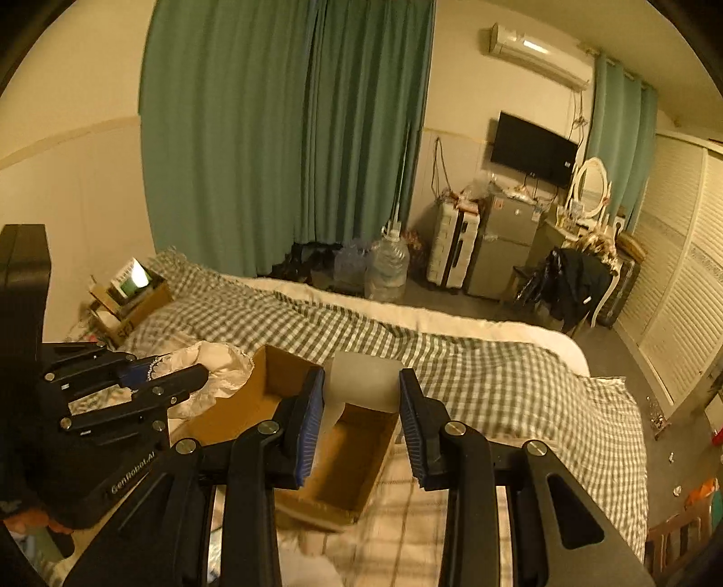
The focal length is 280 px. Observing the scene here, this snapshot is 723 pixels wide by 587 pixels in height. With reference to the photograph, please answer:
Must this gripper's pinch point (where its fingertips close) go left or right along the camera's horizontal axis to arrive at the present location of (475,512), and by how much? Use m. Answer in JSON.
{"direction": "right", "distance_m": 0.023}

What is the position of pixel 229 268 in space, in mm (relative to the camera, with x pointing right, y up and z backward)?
(-730, 191, -1418)

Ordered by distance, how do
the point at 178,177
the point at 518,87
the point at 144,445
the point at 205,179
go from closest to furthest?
the point at 144,445, the point at 178,177, the point at 205,179, the point at 518,87

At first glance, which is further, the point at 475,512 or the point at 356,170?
the point at 356,170

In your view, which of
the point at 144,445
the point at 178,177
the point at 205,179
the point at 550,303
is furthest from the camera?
the point at 550,303

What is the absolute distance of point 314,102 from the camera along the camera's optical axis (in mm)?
1761

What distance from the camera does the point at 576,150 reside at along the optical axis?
1492 millimetres

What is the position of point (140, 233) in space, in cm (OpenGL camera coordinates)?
(-73.5, 23.2, -69.4)

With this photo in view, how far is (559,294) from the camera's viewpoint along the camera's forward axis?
1122mm

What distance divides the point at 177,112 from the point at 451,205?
169.2cm

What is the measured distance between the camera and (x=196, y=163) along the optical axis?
95.0cm

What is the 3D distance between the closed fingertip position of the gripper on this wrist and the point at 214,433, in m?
0.29

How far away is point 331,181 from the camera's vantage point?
2.16 m

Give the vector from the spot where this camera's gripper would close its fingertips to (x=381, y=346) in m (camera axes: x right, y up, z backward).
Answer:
(0.039, -0.051, -0.422)

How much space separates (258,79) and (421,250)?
1.62m

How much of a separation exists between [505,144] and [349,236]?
60.75 inches

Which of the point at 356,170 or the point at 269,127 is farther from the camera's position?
the point at 356,170

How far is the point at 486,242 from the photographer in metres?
1.78

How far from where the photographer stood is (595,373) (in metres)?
1.38

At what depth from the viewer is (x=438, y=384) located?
17.48 inches

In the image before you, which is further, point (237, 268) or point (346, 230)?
point (346, 230)

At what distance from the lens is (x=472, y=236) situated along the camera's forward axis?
1748 mm

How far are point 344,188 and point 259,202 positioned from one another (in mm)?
852

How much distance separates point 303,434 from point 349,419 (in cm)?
36.7

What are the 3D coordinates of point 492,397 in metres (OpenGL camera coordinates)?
(0.207, -0.149, -0.387)

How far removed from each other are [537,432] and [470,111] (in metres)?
2.18

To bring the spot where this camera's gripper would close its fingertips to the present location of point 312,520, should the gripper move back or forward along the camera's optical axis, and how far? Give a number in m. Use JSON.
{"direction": "forward", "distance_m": 0.118}
